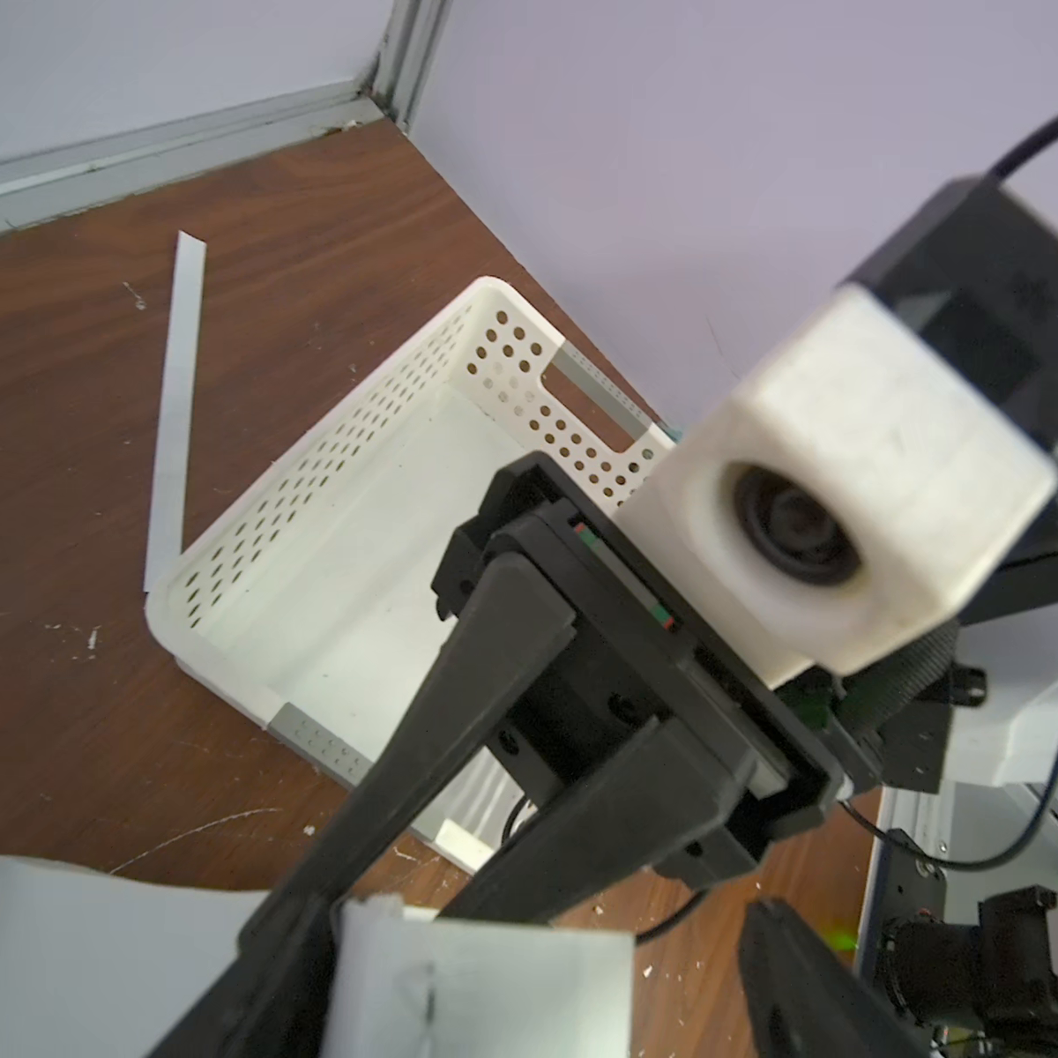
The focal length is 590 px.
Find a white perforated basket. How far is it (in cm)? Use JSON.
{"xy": [289, 607], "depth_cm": 32.8}
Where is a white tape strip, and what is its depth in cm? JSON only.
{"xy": [189, 251], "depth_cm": 38.1}
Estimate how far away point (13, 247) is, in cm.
32.9
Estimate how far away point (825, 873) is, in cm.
45.5
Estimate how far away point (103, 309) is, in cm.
34.0
